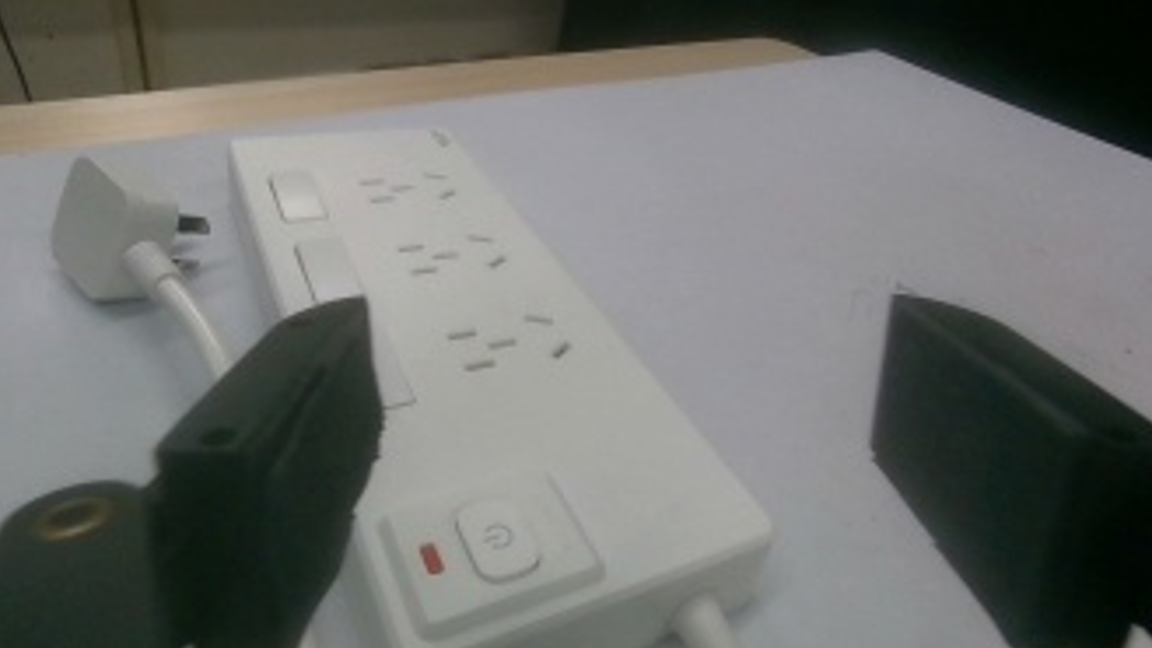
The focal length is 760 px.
In the real scene, the plug at x=117, y=208 and the power strip at x=554, y=509 are separated by 15 cm, point to point.
The switch at x=498, y=541 is at a depth of 15 cm.
Out of the plug and the power strip, the one further from the camera is the plug.
